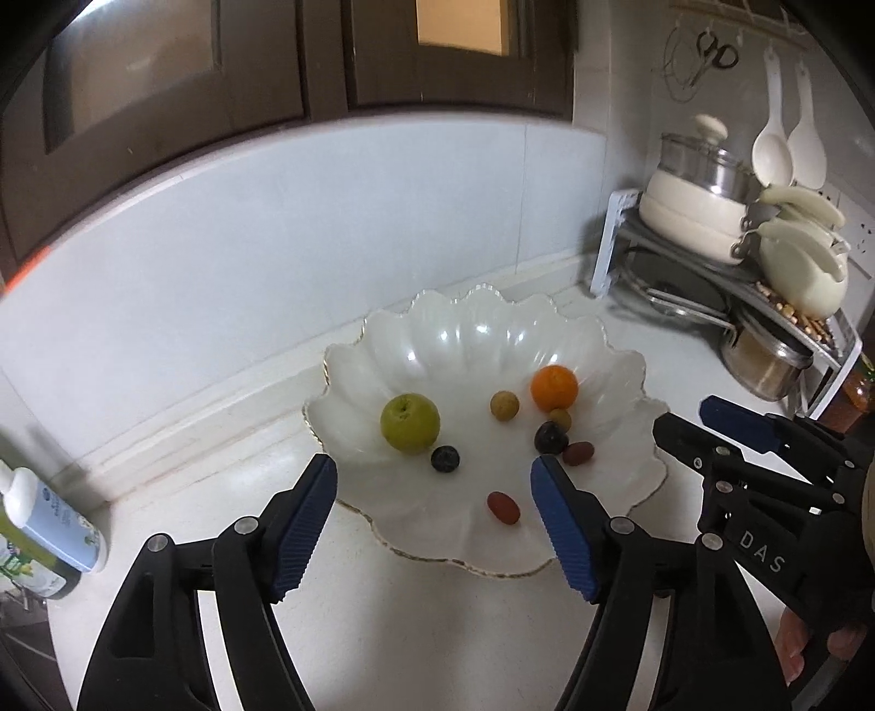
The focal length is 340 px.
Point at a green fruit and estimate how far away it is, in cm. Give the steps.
Pixel: (408, 420)
Endpoints: (410, 393), (410, 453)
Size in pixels = 453 - 393 = 60 px
Actual size: about 4.7 cm
Depth = focal length * actual size / size in pixels = 340 * 4.7 / 60 = 26.6 cm
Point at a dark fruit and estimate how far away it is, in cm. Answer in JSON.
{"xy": [551, 440], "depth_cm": 25.7}
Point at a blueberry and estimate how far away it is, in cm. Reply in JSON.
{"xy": [444, 458], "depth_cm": 25.9}
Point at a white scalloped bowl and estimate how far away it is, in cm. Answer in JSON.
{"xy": [457, 351], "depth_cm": 34.9}
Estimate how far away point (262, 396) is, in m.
0.295
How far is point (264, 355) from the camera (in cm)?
28.8
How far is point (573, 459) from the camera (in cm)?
25.1
